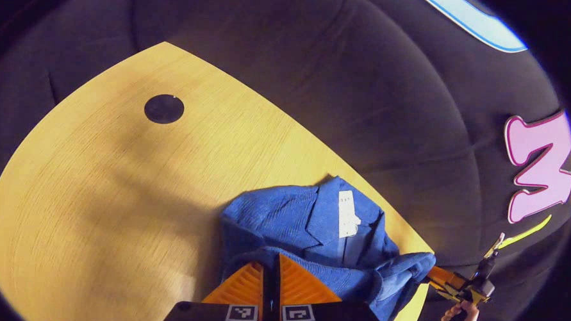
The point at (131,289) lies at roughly 125 mm from the camera.
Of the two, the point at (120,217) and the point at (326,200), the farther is the point at (326,200).
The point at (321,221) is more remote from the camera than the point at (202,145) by 42 mm.
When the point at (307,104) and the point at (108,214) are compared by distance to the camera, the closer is the point at (108,214).
